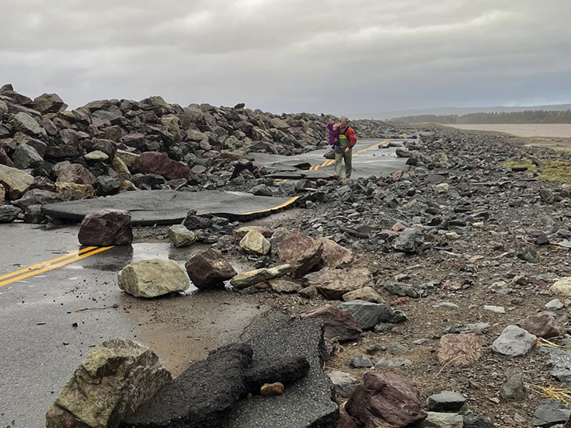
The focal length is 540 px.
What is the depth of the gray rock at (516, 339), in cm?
399.0
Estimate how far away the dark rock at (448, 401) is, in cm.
325.4
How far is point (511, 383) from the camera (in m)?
3.33
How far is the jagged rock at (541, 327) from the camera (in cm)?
420.3
